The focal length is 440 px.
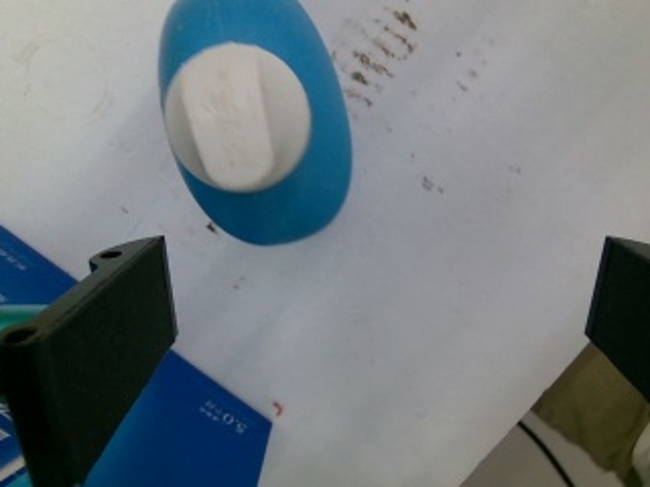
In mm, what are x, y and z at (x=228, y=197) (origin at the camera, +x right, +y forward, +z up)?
(-26, 119, 12)

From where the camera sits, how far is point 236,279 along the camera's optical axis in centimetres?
30.1

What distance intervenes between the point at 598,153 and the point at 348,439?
26.1cm

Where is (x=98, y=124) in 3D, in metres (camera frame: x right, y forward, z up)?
(-0.144, 0.285, 0.076)

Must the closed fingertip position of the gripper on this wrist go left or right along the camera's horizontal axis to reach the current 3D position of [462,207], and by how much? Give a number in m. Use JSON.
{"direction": "right", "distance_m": 0.077}

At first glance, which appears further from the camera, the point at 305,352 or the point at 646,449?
the point at 646,449

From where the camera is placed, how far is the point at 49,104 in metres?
0.283

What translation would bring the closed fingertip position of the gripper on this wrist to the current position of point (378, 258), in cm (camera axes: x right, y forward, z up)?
(2.2, 18.6, -0.8)

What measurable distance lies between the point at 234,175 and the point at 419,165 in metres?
0.213

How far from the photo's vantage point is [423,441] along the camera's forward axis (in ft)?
1.043

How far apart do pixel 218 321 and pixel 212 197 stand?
7.87 inches

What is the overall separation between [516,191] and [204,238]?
210mm

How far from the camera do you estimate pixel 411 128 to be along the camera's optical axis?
11.11 inches

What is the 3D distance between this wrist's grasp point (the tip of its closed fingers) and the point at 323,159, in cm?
3.0

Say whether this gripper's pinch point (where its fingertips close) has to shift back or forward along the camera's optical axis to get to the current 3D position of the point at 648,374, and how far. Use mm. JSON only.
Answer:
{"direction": "back", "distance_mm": 29}

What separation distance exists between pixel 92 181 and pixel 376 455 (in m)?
0.273

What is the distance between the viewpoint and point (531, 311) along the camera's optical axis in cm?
30.1

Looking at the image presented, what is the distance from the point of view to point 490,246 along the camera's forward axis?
0.963ft

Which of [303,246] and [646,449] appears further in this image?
[646,449]

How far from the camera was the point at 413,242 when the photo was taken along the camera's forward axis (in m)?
0.295

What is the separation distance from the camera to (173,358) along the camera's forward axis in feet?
0.991

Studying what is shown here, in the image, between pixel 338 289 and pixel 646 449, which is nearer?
pixel 338 289

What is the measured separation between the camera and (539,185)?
28.5 centimetres

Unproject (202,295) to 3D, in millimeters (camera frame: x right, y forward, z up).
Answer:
(-83, 303, -35)

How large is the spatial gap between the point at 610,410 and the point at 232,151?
0.491 meters
